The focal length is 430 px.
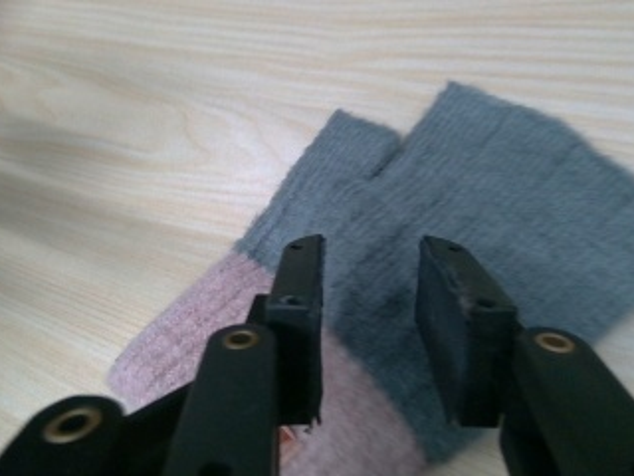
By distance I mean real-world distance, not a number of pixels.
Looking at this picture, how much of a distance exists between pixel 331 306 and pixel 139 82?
169 mm

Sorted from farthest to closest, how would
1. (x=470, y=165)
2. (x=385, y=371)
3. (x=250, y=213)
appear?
(x=250, y=213) → (x=470, y=165) → (x=385, y=371)

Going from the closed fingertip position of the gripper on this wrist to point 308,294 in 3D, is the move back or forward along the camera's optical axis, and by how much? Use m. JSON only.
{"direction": "back", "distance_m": 0.034}

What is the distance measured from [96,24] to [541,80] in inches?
9.53

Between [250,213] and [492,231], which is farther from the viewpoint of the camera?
[250,213]

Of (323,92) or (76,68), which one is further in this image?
(76,68)

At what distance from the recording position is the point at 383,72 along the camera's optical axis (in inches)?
7.23

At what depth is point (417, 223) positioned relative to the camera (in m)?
0.136

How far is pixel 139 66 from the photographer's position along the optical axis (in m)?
0.229

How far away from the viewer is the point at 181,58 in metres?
0.222

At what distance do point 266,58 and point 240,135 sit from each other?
0.043 meters

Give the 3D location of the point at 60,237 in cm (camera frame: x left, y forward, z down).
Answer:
(12.0, 20.3, 0.0)

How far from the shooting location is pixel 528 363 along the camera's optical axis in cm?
6.3

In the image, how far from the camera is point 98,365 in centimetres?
17.4

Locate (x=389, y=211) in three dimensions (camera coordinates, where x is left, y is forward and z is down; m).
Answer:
(-0.024, 0.140, -0.009)

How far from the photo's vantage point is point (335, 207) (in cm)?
14.9

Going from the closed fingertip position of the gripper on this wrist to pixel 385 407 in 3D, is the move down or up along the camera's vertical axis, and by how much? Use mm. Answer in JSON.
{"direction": "down", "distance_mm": 40}

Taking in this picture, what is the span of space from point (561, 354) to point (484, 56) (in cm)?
14.5

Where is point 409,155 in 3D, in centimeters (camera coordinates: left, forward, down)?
(-3.4, 15.9, -3.1)

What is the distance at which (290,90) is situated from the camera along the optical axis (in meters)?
0.195

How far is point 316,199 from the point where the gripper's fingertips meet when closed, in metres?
0.050

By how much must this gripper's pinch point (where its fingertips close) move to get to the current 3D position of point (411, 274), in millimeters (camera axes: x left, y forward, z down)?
(-16, 15, 4)

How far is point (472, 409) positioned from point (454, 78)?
139 millimetres

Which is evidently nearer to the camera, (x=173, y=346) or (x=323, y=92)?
(x=173, y=346)

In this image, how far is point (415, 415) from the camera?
11.1cm

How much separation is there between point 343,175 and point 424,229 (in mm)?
38

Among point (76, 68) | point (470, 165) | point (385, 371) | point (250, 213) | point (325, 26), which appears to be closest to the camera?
point (385, 371)
